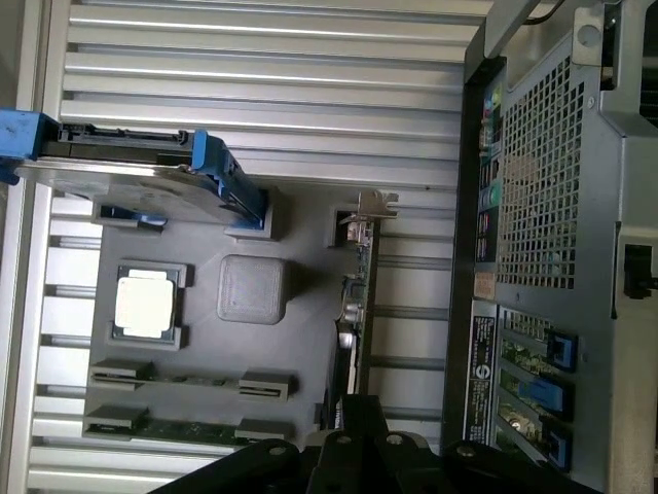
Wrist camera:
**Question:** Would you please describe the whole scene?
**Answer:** A grey holder with computer parts slotted into it sits on a ribbed metal surface, seen from above. On the right is an open metal computer case with a mesh panel and some blue parts inside. A black gripper reaches in from the bottom edge.

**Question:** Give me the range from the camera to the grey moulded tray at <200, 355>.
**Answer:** About 31.3 centimeters.

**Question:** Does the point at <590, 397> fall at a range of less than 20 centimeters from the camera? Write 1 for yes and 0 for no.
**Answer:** 1

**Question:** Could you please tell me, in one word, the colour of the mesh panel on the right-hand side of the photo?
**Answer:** Grey

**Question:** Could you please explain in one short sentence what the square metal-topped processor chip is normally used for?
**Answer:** It is normally used to carry out a computer's instructions and calculations.

